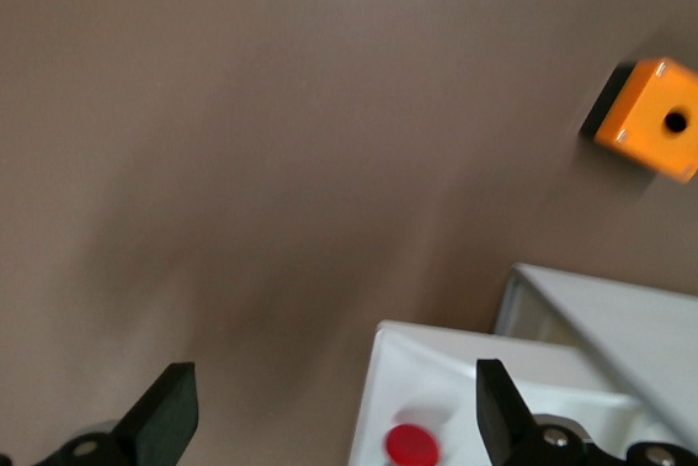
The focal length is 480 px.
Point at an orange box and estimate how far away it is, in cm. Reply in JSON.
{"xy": [662, 116], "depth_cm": 38.5}
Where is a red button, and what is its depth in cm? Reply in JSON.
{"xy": [410, 445], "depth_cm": 29.3}
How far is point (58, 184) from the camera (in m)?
0.446
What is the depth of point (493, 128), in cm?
44.6
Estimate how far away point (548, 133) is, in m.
0.448
